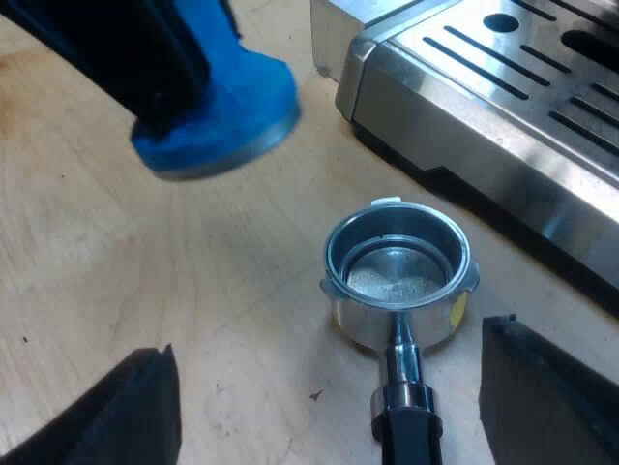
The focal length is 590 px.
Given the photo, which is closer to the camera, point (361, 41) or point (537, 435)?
point (537, 435)

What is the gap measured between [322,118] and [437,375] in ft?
0.579

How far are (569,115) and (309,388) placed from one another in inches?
6.46

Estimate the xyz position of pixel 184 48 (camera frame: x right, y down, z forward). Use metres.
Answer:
(-0.032, -0.047, 0.144)

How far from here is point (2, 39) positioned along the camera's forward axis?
1.409ft

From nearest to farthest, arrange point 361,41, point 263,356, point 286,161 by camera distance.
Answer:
point 263,356, point 361,41, point 286,161

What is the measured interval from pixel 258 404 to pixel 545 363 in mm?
170

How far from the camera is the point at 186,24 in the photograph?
150 millimetres

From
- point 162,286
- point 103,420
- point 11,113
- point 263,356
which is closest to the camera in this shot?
point 103,420

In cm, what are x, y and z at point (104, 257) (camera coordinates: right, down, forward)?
(-10.6, 0.7, 29.6)

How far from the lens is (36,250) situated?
301 mm

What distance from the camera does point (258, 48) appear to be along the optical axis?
407 millimetres

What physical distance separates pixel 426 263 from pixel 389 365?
51mm

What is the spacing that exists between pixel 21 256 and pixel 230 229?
0.105 m

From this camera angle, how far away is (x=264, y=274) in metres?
0.285

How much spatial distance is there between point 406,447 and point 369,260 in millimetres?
86

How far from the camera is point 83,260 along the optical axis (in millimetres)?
295

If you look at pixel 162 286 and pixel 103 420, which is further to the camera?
pixel 162 286

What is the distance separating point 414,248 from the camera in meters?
0.263

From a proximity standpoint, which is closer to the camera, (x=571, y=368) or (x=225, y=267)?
(x=571, y=368)

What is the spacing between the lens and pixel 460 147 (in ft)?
0.903

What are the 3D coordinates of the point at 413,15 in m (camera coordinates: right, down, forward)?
(0.052, -0.123, 0.324)

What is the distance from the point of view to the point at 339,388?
0.807ft
